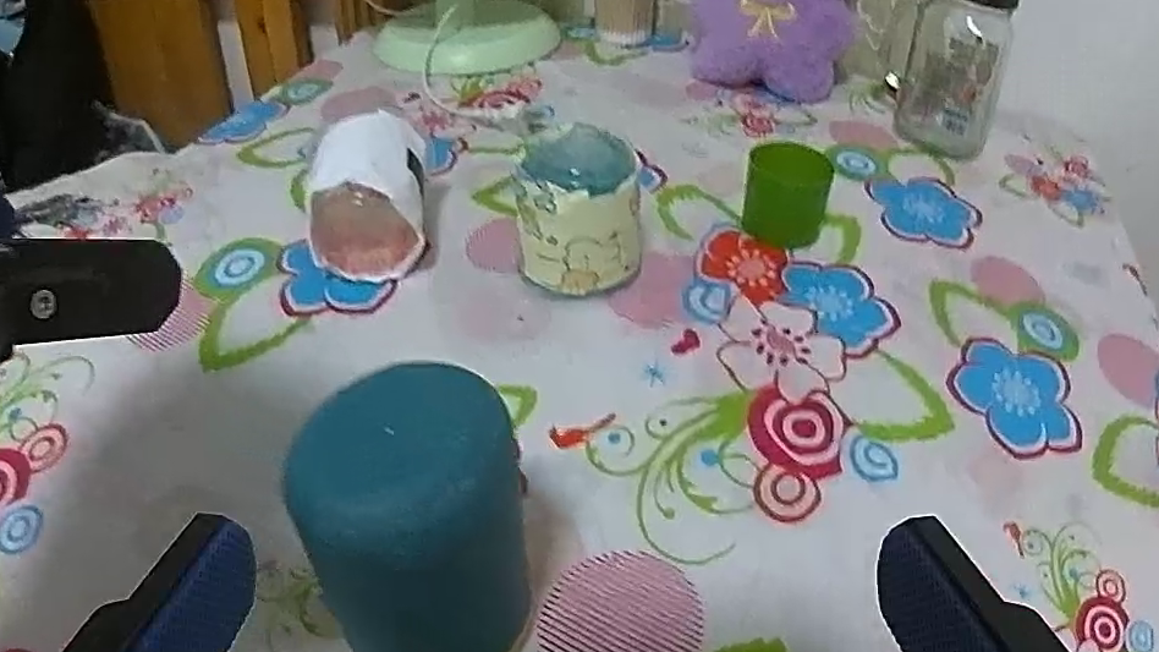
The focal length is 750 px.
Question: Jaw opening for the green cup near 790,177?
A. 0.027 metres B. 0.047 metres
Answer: B. 0.047 metres

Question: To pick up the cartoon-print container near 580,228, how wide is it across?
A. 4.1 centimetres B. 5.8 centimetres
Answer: B. 5.8 centimetres

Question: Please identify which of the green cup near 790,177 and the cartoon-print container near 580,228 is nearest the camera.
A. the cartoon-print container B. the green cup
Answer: A. the cartoon-print container

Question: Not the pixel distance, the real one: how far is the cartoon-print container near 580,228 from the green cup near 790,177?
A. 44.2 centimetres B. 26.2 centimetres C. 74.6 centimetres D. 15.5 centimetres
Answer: D. 15.5 centimetres

